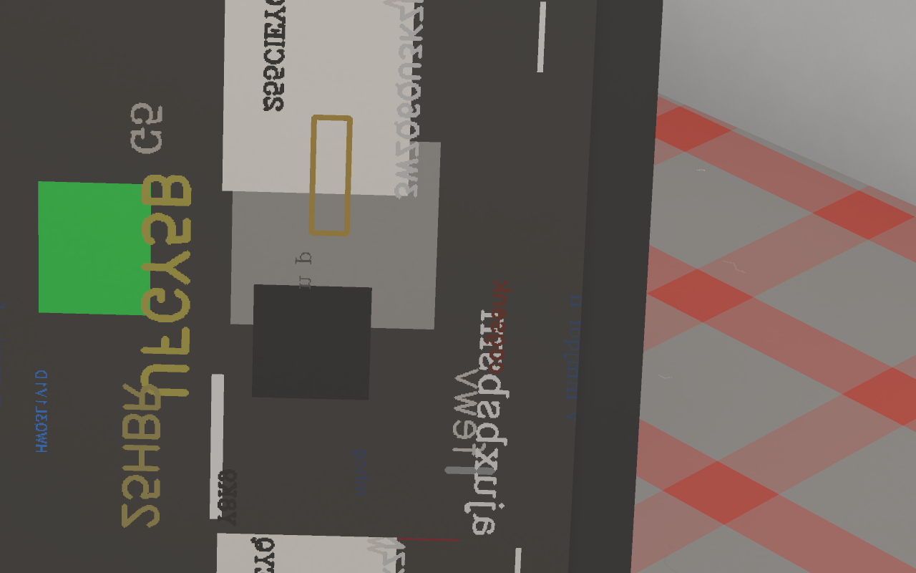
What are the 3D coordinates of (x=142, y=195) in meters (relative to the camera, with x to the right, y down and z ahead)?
(-0.043, -0.012, 0.514)

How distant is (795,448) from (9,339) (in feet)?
0.72

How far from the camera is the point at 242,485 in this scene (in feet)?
1.74

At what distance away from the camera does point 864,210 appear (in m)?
0.78

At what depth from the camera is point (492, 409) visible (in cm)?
52.6

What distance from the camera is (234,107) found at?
20.09 inches

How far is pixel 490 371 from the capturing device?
524 millimetres

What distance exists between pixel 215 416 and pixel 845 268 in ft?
0.86

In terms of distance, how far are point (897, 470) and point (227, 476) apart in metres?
0.20

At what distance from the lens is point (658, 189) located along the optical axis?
2.581 ft

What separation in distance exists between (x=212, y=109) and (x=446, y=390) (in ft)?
0.17

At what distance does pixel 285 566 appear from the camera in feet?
1.75

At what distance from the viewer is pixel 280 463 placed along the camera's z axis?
0.53m

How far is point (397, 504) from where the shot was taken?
20.91 inches

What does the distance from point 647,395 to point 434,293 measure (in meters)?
0.20

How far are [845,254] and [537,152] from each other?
261mm

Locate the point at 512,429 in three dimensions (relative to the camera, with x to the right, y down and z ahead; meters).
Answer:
(0.008, 0.020, 0.527)

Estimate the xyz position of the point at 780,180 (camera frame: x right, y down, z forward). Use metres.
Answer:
(0.068, -0.023, 0.792)
